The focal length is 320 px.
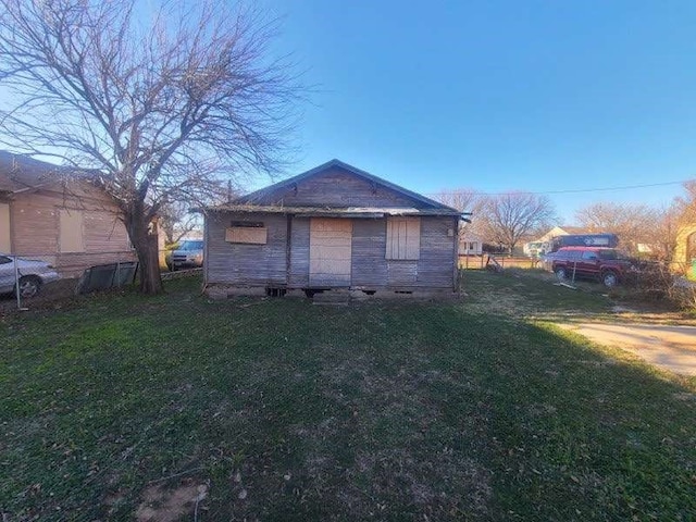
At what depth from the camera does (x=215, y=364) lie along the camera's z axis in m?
5.07

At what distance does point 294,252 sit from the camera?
34.7 feet

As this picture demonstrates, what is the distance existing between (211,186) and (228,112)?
210 cm

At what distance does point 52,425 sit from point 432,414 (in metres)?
4.12

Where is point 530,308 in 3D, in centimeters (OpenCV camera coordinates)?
(554, 144, 986)

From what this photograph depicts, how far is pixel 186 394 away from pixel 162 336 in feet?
8.84

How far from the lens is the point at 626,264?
13.6m

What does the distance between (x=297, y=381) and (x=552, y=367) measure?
161 inches

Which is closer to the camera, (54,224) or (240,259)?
(240,259)

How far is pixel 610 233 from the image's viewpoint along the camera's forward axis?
28.0 m

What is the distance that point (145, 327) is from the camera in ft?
22.6

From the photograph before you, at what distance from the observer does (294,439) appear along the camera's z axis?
10.7 ft

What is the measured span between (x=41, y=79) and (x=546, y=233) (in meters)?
64.4

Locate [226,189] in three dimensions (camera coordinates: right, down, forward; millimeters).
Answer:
(-3749, -2202, 10016)

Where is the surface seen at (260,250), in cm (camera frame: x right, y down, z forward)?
(-286, -34, 1060)

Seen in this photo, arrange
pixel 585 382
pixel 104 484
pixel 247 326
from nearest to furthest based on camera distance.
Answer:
pixel 104 484 < pixel 585 382 < pixel 247 326

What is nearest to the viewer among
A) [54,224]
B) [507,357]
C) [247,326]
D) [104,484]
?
[104,484]

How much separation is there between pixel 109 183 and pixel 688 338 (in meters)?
14.1

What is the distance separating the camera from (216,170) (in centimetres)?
952

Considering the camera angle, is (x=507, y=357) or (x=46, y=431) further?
(x=507, y=357)

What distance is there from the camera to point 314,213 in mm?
9859

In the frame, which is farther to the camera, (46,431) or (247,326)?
(247,326)

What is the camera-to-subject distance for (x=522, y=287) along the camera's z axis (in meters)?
14.1
